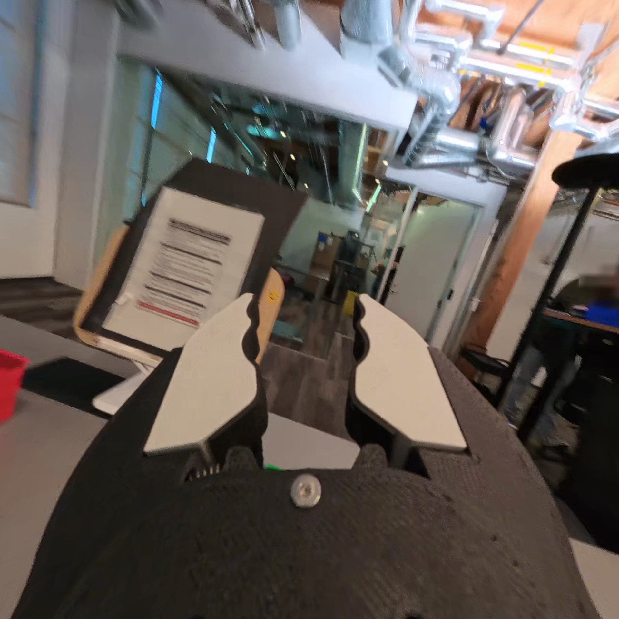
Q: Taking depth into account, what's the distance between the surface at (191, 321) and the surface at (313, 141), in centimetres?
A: 452.8 centimetres
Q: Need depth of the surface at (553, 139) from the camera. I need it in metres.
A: 2.263 metres
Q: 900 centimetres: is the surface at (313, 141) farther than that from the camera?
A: No
